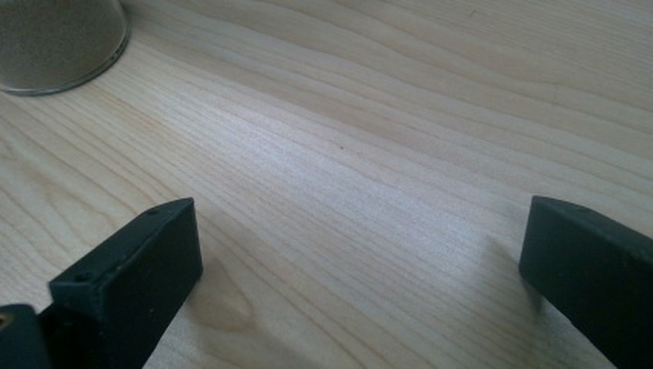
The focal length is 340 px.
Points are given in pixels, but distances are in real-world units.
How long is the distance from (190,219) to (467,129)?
0.266 feet

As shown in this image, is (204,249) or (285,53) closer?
(204,249)

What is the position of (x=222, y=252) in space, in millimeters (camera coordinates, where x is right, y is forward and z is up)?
(-26, 83, -17)

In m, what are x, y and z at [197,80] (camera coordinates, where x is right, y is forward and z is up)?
(-0.043, 0.111, 0.035)

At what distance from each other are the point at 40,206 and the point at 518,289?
12.4 centimetres

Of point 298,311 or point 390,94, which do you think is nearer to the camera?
point 298,311

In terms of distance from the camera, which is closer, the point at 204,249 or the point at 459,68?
the point at 204,249

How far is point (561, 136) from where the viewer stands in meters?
0.10

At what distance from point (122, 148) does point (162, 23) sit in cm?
5.7

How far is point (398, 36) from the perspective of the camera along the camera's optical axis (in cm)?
12.1

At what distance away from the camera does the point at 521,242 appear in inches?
3.31

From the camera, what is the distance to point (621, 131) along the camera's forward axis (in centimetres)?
10.0

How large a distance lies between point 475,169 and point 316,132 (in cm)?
4.7

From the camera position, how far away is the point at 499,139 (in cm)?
9.9

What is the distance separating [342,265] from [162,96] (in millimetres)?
79

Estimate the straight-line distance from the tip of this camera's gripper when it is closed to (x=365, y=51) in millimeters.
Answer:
54

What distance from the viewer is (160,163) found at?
96mm

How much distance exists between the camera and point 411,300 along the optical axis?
0.254 feet

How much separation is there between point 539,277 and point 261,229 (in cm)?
6.3

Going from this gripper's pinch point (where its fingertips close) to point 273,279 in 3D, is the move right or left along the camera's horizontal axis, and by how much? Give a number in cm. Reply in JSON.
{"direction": "left", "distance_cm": 2.1}

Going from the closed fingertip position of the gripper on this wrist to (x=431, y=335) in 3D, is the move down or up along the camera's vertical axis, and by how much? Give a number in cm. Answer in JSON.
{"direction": "down", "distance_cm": 2.7}

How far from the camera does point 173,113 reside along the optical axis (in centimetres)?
10.5

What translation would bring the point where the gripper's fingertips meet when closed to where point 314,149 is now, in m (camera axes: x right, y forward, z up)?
(-0.012, -0.015, 0.017)

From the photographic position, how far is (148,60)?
0.12 m

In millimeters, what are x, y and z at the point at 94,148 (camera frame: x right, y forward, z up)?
(-68, 98, 11)
